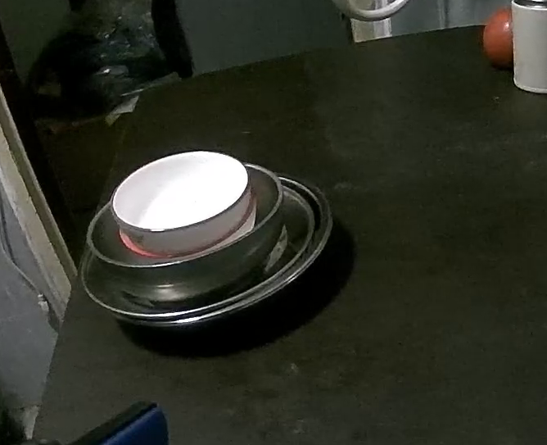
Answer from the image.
the point at column 305, row 103 camera distance: 636 millimetres
the point at column 404, row 139 camera depth: 522 millimetres
the point at column 79, row 378 distance from viewpoint: 359 millimetres
closest between the point at column 70, row 22 and the point at column 198, row 296: the point at column 198, row 296
closer to viewer the point at column 255, row 93 vs the point at column 107, row 243: the point at column 107, row 243
Euclidean the point at column 198, row 296–the point at column 70, row 22: 1975 millimetres
